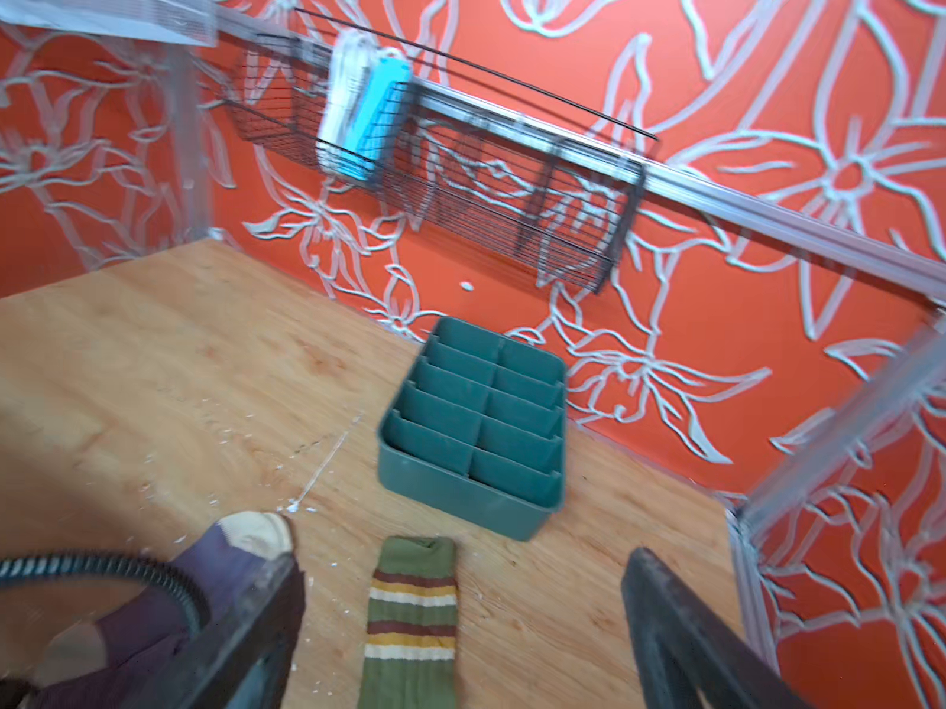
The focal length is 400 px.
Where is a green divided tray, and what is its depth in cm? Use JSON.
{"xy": [473, 424], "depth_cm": 56.3}
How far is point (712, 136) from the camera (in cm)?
47.6
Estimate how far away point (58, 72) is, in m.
0.602
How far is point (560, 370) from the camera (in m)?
0.672
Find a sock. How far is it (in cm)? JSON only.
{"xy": [414, 609], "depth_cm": 40.0}
